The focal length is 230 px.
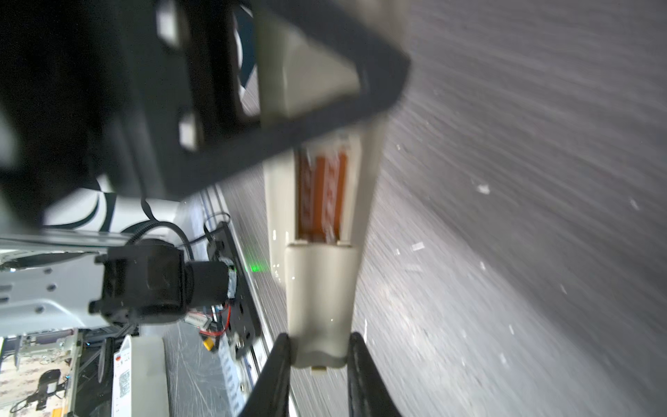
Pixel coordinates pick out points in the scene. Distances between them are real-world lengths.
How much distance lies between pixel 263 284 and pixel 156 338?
0.415m

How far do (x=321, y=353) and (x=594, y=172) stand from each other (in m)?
0.164

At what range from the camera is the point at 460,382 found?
151 millimetres

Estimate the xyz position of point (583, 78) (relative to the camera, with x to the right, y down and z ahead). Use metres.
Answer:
(0.148, -0.069, 0.130)

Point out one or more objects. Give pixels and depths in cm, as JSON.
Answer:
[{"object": "slid-back battery cover", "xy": [319, 289], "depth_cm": 8.9}]

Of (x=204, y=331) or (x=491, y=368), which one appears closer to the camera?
(x=491, y=368)

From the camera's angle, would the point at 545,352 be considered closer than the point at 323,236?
No

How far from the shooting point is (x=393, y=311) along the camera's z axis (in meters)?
0.188

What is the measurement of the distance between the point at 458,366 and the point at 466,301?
0.040 m

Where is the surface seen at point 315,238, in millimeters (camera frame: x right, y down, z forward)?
(-1, 10, 88)

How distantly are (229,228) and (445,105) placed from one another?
0.350m

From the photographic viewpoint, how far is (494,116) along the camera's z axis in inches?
6.19

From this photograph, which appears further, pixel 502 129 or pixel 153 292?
pixel 153 292

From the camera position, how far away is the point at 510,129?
0.150m

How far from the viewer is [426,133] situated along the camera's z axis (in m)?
0.188

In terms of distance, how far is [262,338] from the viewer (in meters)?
0.299

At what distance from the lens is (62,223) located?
0.505m

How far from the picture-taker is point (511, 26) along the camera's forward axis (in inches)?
6.18
